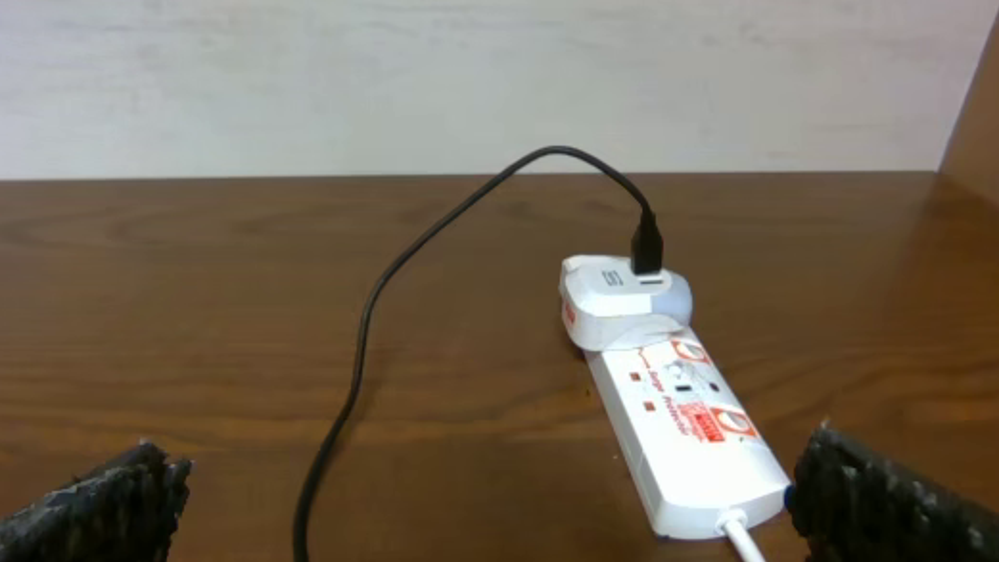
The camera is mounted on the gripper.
What's the remaining forward stroke to the white power strip @ column 710, row 476? Measure in metres. Answer in JSON.
Answer: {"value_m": 0.137}
Should the hand be moved left or right to match up with the white power strip @ column 710, row 476? Answer in JSON.
Answer: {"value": "right"}
